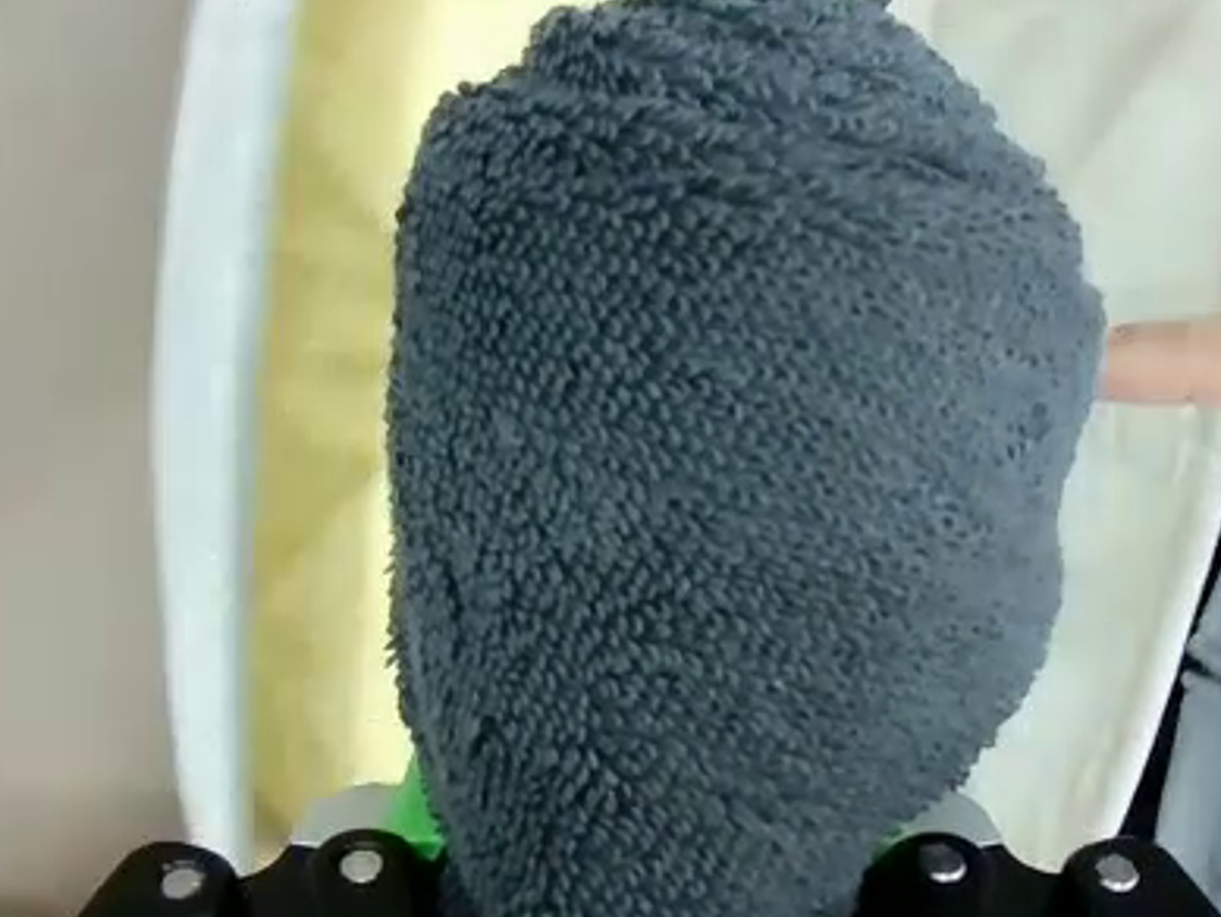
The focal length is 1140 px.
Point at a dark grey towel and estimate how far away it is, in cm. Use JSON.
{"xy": [720, 579], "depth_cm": 9.3}
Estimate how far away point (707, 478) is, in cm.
9.2
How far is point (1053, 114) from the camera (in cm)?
29.9
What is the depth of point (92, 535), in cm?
28.1
